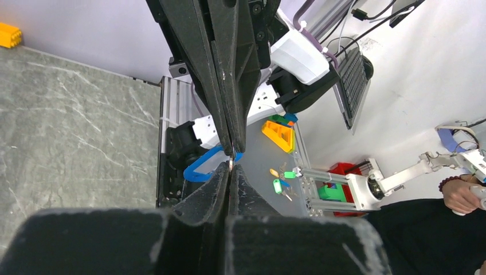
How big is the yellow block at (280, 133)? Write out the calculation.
True span ≈ 13.7 cm
Opposite edges: (266, 122), (294, 145)
Apparent span = √((294 − 266)² + (145 − 122)²) = 36 px
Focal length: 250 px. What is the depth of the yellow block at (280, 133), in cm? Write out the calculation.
Distance from the camera = focal length × true span / apparent span = 250 × 13.7 / 36 = 95.1 cm
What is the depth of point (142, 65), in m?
0.732
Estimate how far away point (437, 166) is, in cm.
86.2
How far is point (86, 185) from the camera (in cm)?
51.6
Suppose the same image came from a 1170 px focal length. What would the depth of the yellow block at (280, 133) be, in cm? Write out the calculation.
Distance from the camera = focal length × true span / apparent span = 1170 × 13.7 / 36 = 445.2 cm
